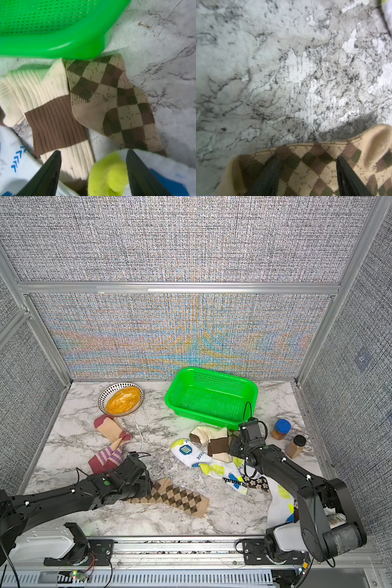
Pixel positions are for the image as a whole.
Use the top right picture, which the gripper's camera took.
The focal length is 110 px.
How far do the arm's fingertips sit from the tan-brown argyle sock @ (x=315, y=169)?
1.1 cm
